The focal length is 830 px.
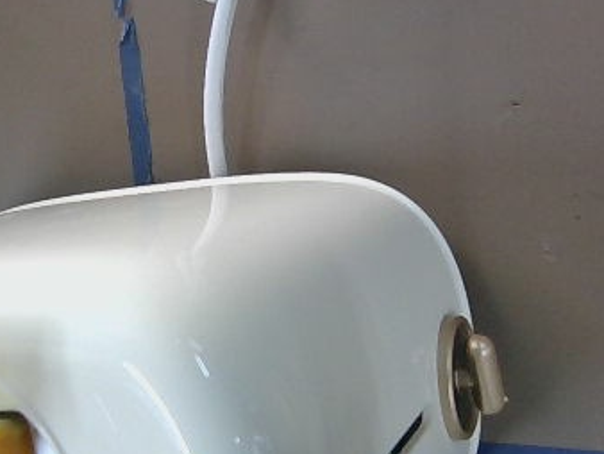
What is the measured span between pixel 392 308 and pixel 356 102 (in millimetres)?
99

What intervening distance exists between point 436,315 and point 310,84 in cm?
10.4

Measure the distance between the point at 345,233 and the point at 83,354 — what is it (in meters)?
0.09

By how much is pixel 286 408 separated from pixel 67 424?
0.149 ft

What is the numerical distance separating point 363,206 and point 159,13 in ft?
0.41

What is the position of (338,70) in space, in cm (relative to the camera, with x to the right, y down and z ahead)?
(1.3, -5.7, 30.6)

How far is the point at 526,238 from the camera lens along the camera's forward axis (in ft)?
0.95

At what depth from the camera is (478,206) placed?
29.4cm

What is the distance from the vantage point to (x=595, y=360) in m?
0.29

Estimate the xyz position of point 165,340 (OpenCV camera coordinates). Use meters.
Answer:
(-0.027, 0.023, 0.168)

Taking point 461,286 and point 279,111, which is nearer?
point 461,286

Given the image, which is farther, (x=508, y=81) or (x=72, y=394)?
(x=508, y=81)

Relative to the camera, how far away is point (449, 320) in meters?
0.26

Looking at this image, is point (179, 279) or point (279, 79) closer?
point (179, 279)

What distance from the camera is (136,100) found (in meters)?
0.34

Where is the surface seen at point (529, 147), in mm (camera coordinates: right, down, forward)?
(78, -27, 284)

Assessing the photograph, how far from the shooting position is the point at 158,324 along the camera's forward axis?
170 millimetres

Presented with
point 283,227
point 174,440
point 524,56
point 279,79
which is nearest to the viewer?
point 174,440

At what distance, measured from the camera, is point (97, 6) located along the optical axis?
342 millimetres

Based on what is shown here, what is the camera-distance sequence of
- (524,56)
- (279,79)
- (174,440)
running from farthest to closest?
(279,79) → (524,56) → (174,440)

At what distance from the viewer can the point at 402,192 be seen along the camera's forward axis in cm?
30.4

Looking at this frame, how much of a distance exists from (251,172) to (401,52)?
0.07 metres

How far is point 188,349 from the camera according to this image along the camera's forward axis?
16.8 cm
